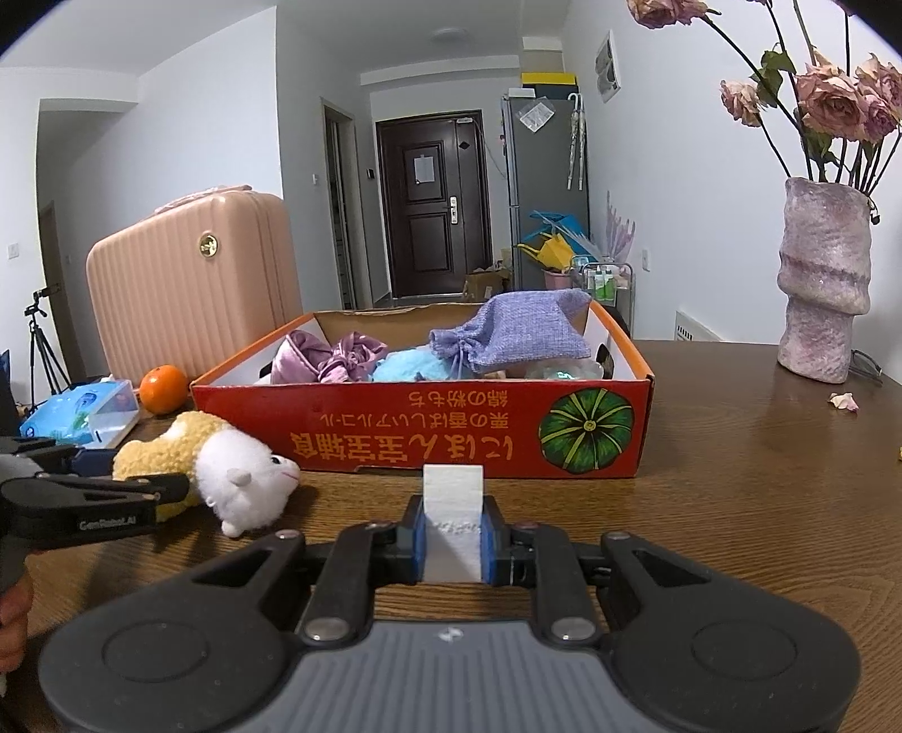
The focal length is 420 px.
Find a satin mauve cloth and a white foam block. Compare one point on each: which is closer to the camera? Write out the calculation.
Satin mauve cloth: at (305, 360), depth ≈ 28.4 cm
White foam block: at (452, 489), depth ≈ 12.9 cm
Comparison: 12.9 < 28.4
Closer: white foam block
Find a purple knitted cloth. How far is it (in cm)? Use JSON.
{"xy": [527, 324], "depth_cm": 28.3}
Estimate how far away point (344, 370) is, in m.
0.275
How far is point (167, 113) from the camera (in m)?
1.992
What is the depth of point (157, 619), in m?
0.048
